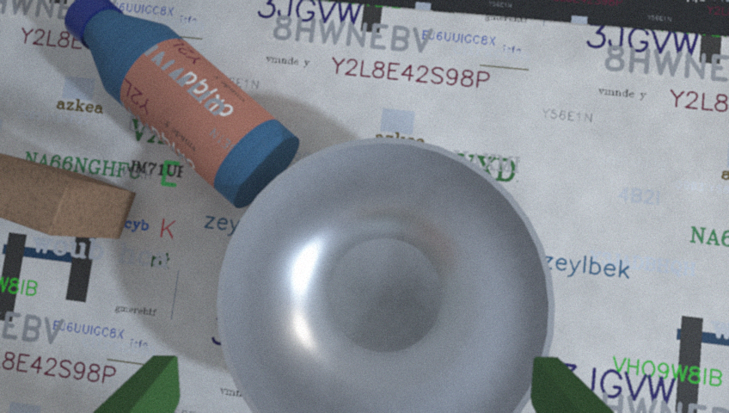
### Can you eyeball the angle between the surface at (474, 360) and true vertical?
43°

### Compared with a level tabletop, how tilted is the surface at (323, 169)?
69°

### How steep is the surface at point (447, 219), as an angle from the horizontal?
45°

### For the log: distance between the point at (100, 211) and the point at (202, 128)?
3.1 in

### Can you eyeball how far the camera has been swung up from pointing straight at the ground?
6°

